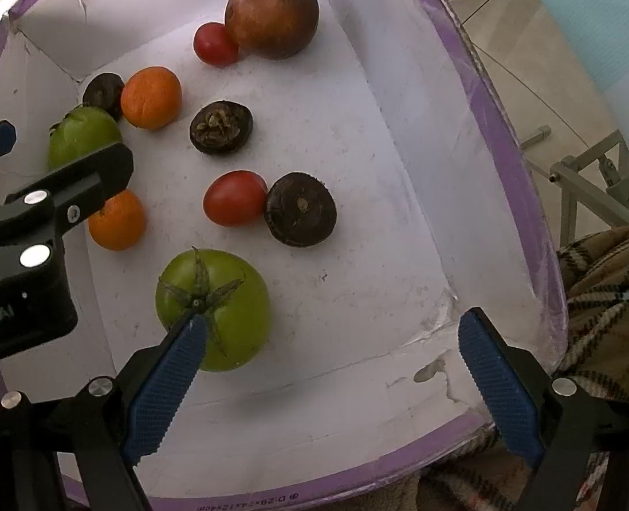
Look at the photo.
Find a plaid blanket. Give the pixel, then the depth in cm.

(x=618, y=299), 13.9 cm

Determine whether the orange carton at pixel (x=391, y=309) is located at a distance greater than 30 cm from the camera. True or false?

I can't answer that: there isn't an orange carton in the photo.

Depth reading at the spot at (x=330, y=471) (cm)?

Roughly 10.3 cm from the viewpoint.

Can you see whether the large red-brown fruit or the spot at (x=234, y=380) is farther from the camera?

The spot at (x=234, y=380).

